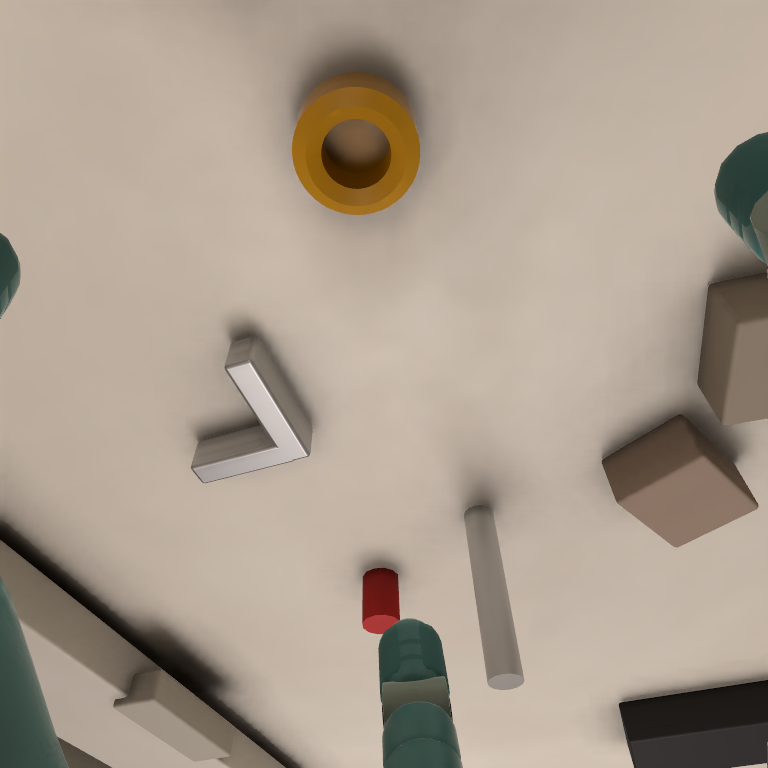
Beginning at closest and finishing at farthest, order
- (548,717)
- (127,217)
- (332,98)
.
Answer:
(332,98)
(127,217)
(548,717)

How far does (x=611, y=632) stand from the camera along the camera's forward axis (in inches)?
16.87

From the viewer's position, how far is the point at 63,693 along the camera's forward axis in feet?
1.259

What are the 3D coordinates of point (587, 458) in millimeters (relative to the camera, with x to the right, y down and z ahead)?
(102, 37, 313)

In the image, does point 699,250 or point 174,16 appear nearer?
point 174,16

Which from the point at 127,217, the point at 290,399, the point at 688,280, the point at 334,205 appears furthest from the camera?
the point at 290,399

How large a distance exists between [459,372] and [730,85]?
0.141 meters

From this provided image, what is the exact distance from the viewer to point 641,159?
21.5cm

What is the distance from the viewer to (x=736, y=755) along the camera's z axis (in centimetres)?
50.1

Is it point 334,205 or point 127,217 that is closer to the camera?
point 334,205

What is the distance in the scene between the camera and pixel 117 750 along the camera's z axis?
444mm

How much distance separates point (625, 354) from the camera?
270 mm

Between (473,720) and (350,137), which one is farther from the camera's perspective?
(473,720)

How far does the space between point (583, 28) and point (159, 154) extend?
0.460 feet

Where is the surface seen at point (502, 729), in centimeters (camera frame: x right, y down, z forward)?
(10.1, 29.4, 53.4)

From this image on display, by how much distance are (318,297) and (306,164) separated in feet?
0.210

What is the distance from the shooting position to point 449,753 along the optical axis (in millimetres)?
137

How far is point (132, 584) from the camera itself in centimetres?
37.9

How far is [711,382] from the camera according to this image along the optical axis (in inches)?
10.35

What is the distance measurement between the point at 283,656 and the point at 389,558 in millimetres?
139

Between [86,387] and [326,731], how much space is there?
395 millimetres

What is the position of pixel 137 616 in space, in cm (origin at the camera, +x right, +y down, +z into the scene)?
(-15.8, 14.9, 40.3)

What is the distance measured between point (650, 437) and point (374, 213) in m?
0.172
